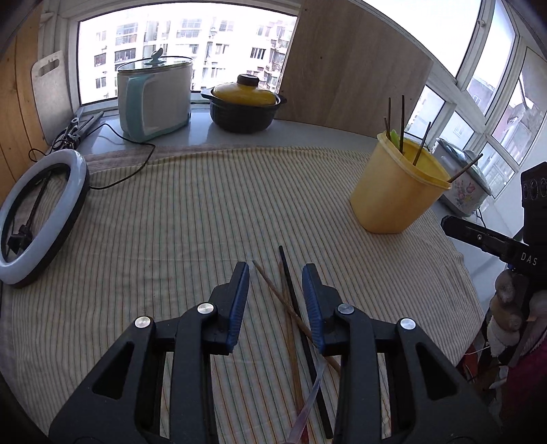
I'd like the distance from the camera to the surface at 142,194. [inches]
approx. 10.4 in
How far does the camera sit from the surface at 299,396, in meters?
approx. 0.151 m
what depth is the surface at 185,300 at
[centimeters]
approx. 19.4 cm
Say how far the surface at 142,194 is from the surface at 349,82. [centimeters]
approx. 59.7 cm
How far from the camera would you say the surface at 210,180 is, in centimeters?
approx. 31.6 cm
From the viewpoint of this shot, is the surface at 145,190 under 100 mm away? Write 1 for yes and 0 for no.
0
